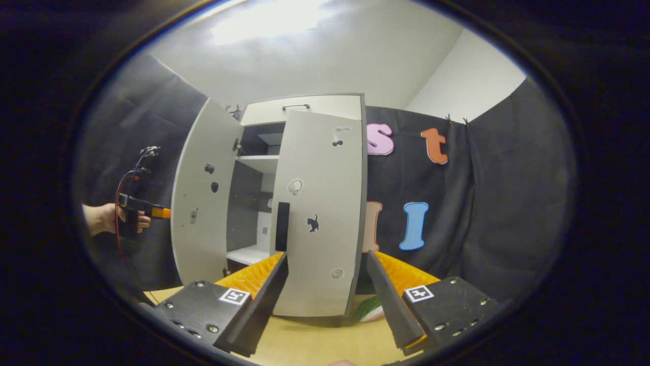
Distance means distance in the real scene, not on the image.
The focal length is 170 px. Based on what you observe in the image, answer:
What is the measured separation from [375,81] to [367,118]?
1.352 metres

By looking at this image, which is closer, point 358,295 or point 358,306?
point 358,306

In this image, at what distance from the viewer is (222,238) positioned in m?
0.502

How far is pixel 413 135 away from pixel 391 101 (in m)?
1.695

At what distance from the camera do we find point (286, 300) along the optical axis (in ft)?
1.424

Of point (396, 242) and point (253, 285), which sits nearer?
point (253, 285)

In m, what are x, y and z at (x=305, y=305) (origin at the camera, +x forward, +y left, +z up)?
(0.424, 0.071, -0.469)

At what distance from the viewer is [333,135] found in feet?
1.695

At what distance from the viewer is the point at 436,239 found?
762mm

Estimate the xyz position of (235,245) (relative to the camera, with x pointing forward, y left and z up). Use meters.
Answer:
(0.600, 0.402, -0.297)

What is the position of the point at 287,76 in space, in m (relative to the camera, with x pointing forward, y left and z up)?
(1.602, 0.491, 1.613)

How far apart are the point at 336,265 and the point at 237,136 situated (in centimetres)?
64.4

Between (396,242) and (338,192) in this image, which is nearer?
(338,192)

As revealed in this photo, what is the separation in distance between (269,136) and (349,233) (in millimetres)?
615

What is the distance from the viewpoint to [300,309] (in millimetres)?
422

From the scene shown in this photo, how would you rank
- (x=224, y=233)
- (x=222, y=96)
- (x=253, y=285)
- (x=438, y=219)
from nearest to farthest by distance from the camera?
1. (x=253, y=285)
2. (x=224, y=233)
3. (x=438, y=219)
4. (x=222, y=96)

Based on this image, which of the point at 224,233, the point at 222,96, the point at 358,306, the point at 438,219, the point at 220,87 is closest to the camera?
the point at 224,233

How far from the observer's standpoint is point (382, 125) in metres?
0.912

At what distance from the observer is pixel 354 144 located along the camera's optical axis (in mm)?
511

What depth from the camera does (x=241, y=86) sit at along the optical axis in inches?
65.82

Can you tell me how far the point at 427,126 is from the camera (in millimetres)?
880

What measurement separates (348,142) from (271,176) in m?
0.508

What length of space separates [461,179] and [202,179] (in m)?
1.308
